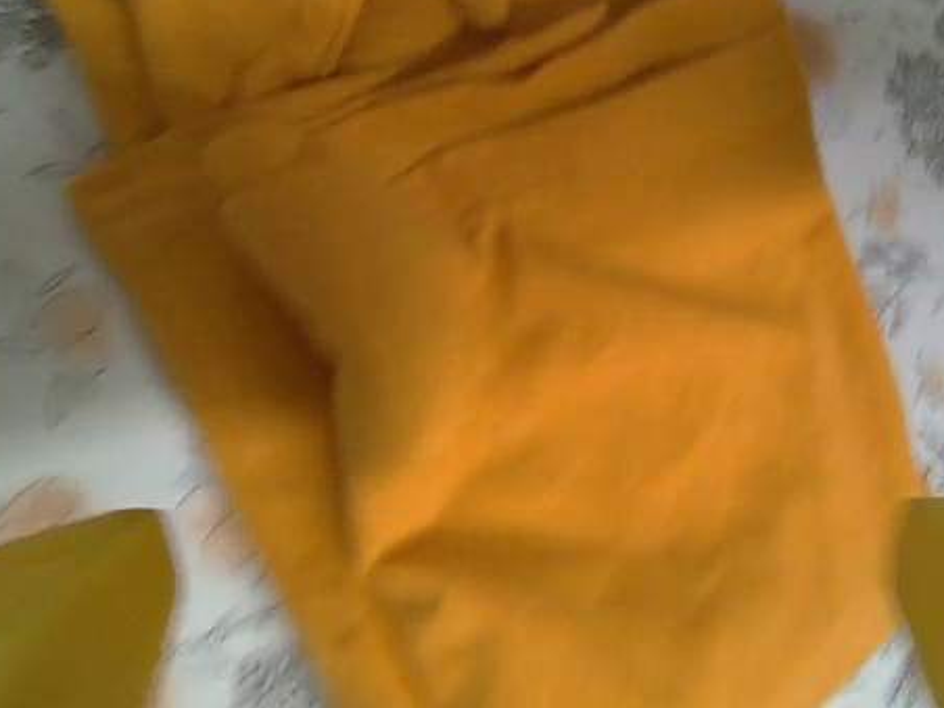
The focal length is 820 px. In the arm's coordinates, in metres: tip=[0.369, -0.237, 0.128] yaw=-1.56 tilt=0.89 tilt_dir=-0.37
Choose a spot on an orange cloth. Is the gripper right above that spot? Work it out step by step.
Orange cloth: pixel (506, 316)
Where the gripper would land: (362, 542)
Gap right in the picture ~ 0.033 m
Gap up in the picture ~ 0.051 m
Picture right, in the arm's axes = (cos(yaw), sin(yaw)) = (cos(-1.56), sin(-1.56)) = (0.011, -1.000)
Picture up, in the arm's axes = (-sin(yaw), cos(yaw)) = (1.000, 0.011)
Move = gap right * picture right + gap up * picture up = 0.033 * (0.011, -1.000) + 0.051 * (1.000, 0.011) = (0.051, -0.032) m
Goal = tip + move = (0.369, -0.237) + (0.051, -0.032) = (0.420, -0.269) m
Distance to move = sqrt(0.051**2 + (-0.032)**2) = 0.060 m
Lined up (within 0.02 m)? 0.060 >= 0.02, so no
